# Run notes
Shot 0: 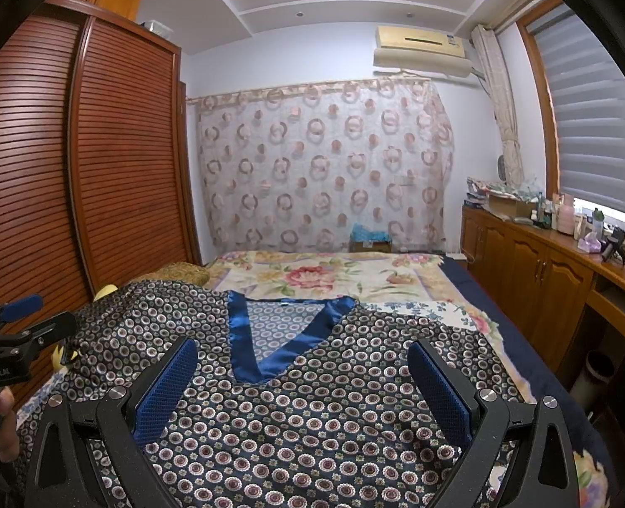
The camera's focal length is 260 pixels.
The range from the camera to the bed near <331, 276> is 129.6 cm.
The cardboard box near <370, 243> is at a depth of 200.1 cm.
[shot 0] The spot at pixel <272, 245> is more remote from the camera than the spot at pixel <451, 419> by 223.9 cm.
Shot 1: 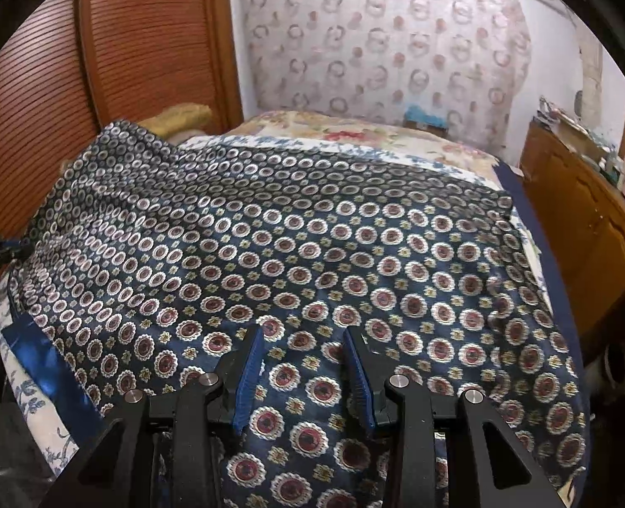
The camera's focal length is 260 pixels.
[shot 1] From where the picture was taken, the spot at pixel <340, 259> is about 17.8 cm away.
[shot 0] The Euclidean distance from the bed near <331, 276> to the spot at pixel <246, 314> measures 88.5 cm.
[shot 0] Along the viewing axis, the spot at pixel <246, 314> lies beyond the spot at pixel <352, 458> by 26.0 cm.
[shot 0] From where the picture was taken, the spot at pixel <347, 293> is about 110.6 cm away.
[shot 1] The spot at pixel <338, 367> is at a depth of 12.3 cm.
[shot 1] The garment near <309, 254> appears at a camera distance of 18.3 cm.
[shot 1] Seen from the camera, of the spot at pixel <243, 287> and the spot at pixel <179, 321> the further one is the spot at pixel <243, 287>.
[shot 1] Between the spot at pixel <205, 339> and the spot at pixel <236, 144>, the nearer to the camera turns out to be the spot at pixel <205, 339>.
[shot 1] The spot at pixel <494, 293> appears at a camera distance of 13.7 cm.
